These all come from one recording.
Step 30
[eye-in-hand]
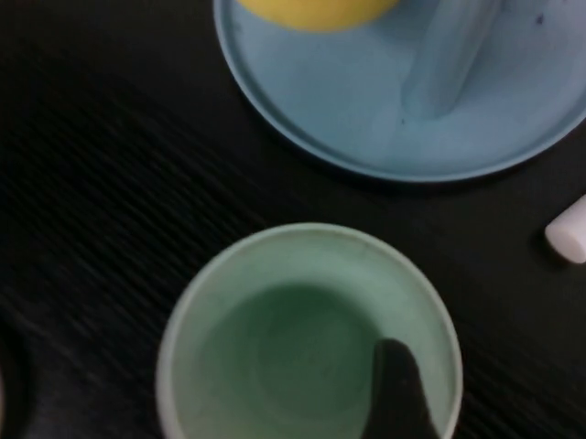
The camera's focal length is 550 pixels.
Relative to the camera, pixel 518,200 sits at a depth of 240 mm.
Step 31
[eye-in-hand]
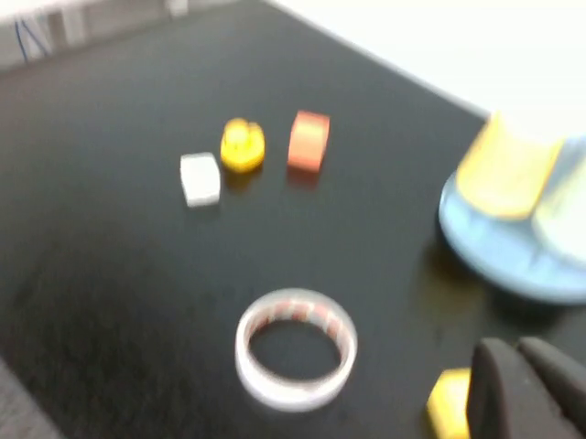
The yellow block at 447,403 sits 370 mm from the camera.
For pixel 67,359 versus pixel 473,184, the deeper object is pixel 473,184.
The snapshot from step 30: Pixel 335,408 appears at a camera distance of 216 mm.
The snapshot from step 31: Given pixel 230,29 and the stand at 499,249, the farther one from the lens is pixel 230,29.
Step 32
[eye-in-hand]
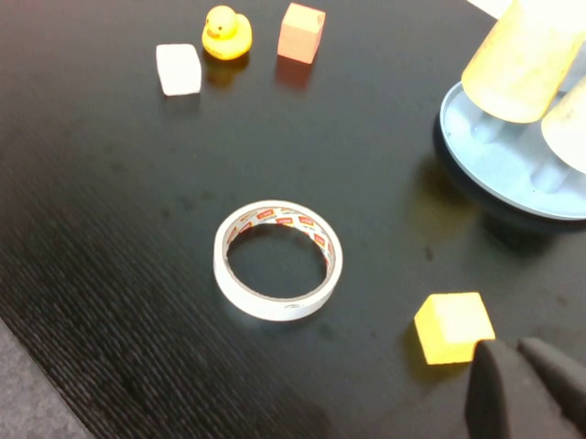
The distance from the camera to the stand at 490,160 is 476 mm.
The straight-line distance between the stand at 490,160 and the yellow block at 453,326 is 192 mm.
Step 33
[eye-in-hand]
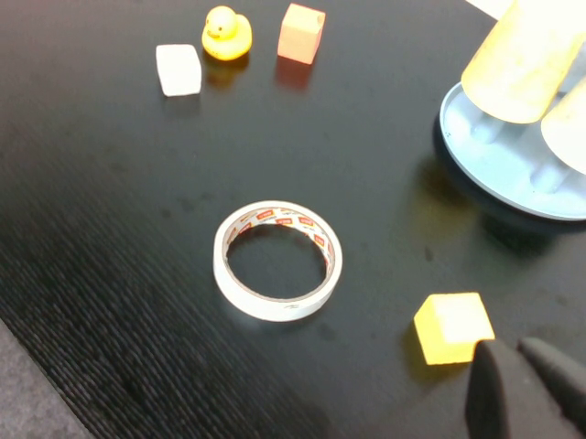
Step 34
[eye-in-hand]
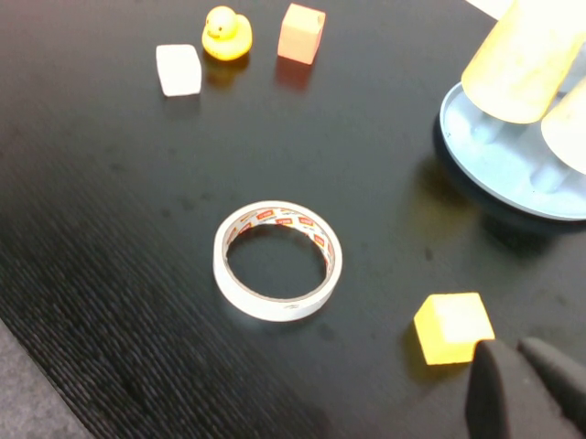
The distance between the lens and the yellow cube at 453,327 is 343 mm.
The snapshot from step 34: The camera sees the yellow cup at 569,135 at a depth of 406 mm.
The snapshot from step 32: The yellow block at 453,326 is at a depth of 343 mm.
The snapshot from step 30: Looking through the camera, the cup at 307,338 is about 223 mm away.
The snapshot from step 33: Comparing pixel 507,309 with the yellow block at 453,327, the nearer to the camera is the yellow block at 453,327.
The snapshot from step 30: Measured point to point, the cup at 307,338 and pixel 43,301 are 112 mm apart.
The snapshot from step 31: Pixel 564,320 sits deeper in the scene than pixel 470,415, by 344 mm.
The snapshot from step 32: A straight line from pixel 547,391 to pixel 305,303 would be 262 mm long.
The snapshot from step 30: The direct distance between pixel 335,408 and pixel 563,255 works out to 115 mm.
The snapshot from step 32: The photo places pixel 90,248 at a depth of 369 mm.
